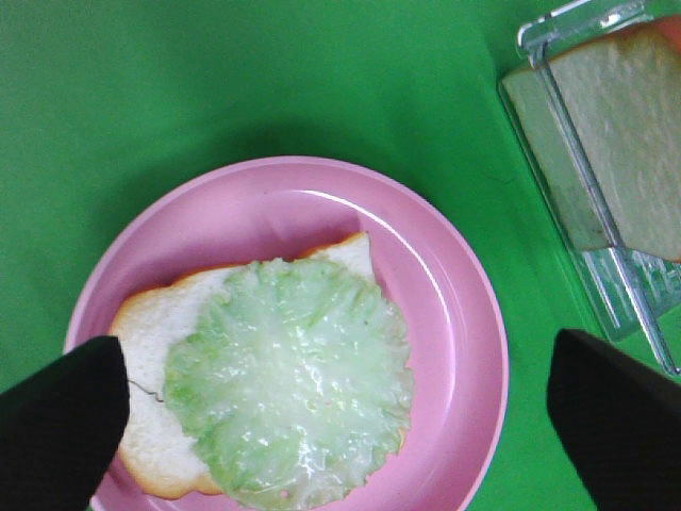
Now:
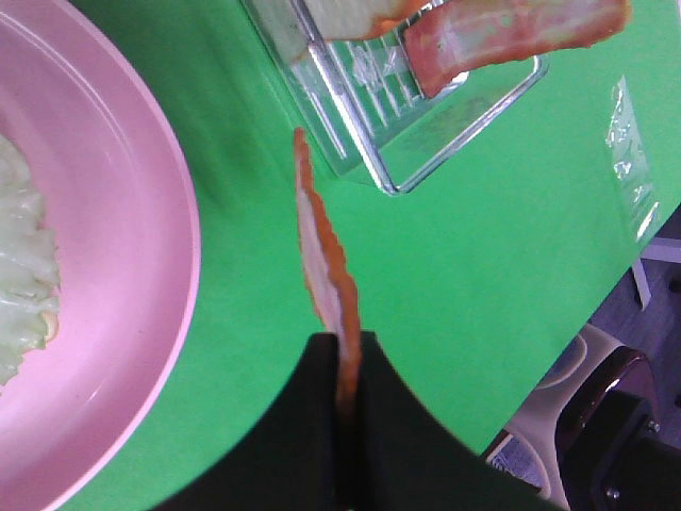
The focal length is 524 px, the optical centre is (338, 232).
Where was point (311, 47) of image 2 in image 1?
[612, 249]
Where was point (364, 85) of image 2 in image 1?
[641, 265]
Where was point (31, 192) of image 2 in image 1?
[405, 342]
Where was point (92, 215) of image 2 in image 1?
[427, 357]
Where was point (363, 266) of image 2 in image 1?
hidden
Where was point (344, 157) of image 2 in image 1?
[617, 326]
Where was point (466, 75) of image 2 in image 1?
out of view
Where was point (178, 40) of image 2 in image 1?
[496, 231]
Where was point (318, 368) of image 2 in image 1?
on the gripper
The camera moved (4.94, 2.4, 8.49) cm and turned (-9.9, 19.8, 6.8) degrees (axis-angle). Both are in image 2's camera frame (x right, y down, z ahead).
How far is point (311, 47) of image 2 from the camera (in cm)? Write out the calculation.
In image 1: (612, 249)
Lens distortion: small
Corrected for the turn = (612, 249) rotated by (9.9, -19.8, -6.8) degrees = (407, 141)
Parallax in x = 407 − 311 = 96 px
Pixels from centre = 407 − 338 = 69 px
Depth = (focal length × move right − pixels from centre × move ahead) / parallax = (524 × 4.94 − 69 × 8.49) / 96 = (2588.56 − 585.81) / 96 = 2002.75 / 96 = 20.9 cm
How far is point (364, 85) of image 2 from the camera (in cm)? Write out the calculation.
In image 1: (641, 265)
Lens distortion: small
Corrected for the turn = (641, 265) rotated by (9.9, -19.8, -6.8) degrees = (431, 153)
Parallax in y = 153 − 85 = 68 px
Pixels from centre = 153 − 232 = -79 px
Depth = (focal length × move down − pixels from centre × move ahead) / parallax = (524 × 2.4 − (-79) × 8.49) / 68 = (1257.6 − (-670.71)) / 68 = 1928.31 / 68 = 28.4 cm
